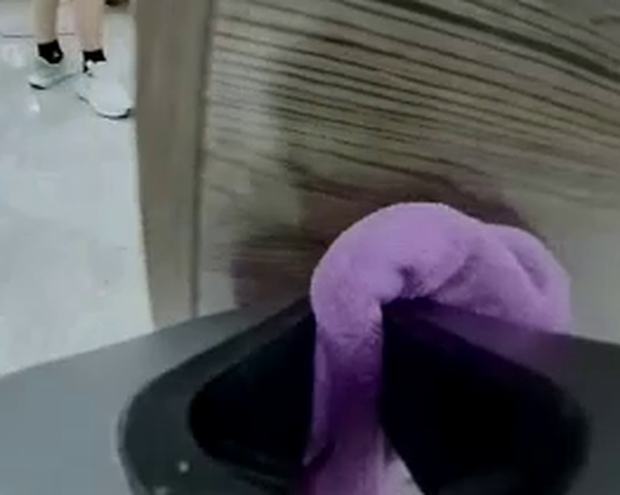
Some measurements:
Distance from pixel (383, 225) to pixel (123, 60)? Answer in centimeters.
164.9 centimeters
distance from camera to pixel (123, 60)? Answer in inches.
51.1 inches
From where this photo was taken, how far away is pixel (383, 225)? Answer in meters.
0.102 meters
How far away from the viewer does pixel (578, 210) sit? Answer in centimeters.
10.0 centimeters
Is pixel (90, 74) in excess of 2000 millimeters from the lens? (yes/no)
No
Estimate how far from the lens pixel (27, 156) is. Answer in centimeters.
80.2 centimeters
